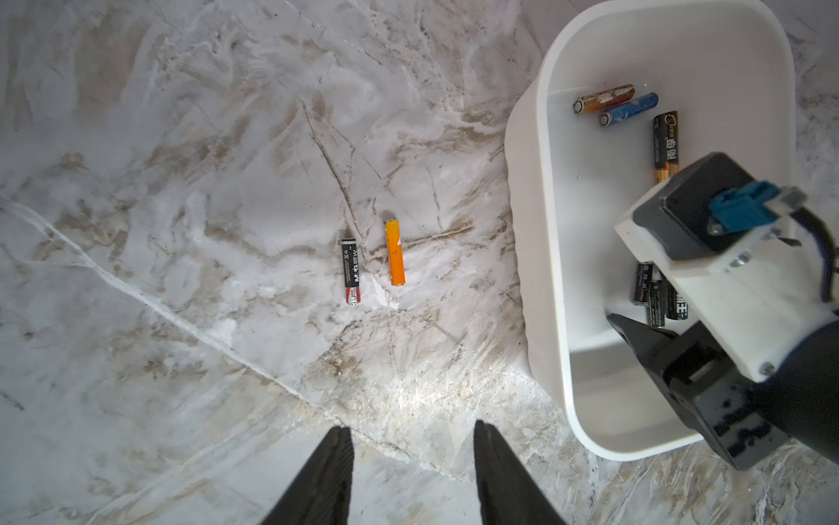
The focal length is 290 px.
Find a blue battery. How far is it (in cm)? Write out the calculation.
Position in the image: (645, 103)
Endpoints: (600, 120), (658, 98)
Size in pixels = √((658 - 600)² + (120 - 98)²) = 62 px
Physical size ≈ 4.7 cm
Depth = focal length × physical size / size in pixels = 290 × 4.7 / 62 = 22.0 cm
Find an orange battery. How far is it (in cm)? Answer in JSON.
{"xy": [391, 226], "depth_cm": 20.1}
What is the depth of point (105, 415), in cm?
19.5
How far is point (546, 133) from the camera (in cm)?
15.2
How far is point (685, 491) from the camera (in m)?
0.280
